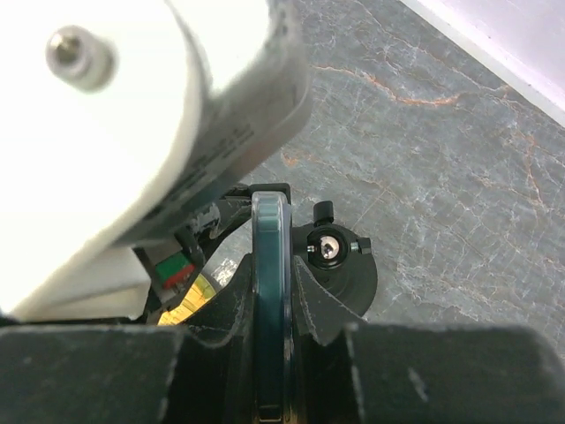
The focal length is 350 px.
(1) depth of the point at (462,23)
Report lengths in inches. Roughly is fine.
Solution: Roughly 17 in.
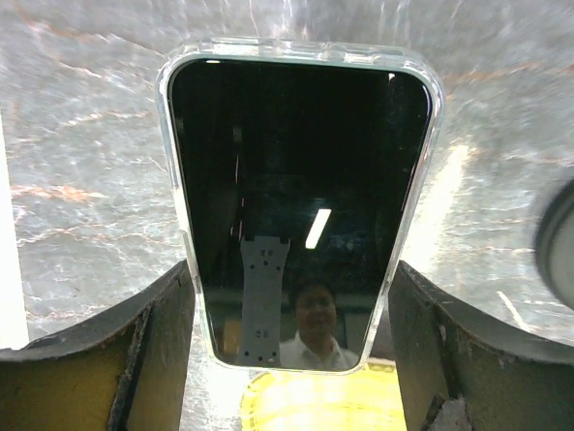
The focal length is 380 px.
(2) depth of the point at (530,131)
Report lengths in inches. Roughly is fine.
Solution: Roughly 8 in.
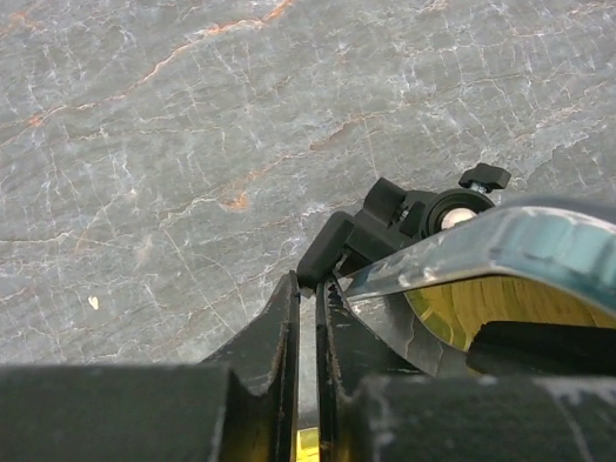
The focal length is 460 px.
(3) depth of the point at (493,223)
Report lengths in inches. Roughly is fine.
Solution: Roughly 2 in.
